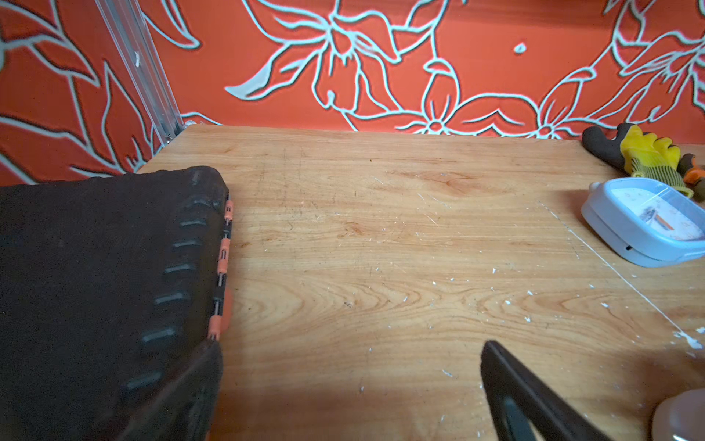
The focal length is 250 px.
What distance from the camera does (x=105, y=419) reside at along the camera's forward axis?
9.8cm

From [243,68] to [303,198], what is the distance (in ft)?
0.823

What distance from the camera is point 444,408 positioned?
15.7 cm

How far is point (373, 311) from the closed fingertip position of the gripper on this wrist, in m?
0.111

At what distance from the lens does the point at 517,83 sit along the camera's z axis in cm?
45.3

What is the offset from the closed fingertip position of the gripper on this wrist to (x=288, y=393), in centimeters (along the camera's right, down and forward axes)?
(-4.4, 5.8, 6.3)

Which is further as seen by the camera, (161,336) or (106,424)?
(161,336)

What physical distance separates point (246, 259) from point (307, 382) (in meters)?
0.119

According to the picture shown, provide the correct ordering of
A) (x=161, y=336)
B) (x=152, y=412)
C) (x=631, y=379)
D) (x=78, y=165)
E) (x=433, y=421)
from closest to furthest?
1. (x=152, y=412)
2. (x=161, y=336)
3. (x=433, y=421)
4. (x=631, y=379)
5. (x=78, y=165)

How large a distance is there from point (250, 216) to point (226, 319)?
116mm

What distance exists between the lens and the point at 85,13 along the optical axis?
0.306 meters

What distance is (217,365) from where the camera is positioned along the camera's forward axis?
0.087 m

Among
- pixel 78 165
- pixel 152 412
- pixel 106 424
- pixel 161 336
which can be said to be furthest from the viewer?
pixel 78 165

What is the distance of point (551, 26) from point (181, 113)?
0.638m

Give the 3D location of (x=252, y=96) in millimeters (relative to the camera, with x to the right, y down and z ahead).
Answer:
(-181, -189, 426)

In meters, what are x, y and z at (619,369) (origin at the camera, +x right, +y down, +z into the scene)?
(0.190, 0.106, 0.179)

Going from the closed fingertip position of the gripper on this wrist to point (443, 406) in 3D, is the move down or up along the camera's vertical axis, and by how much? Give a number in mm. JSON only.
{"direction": "down", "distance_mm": 65}

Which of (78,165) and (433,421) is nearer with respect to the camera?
(433,421)

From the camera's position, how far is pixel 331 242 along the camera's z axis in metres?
0.256

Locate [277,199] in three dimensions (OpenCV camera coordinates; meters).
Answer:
(-0.097, -0.016, 0.302)

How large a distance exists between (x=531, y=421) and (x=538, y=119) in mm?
581

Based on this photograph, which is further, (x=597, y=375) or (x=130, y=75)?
(x=130, y=75)

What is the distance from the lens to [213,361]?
0.084 m

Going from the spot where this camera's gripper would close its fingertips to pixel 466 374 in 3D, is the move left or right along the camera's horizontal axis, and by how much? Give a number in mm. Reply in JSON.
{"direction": "right", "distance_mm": 76}

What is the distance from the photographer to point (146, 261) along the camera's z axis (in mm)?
155

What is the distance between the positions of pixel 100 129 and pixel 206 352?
409 mm

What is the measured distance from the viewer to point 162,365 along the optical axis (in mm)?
114
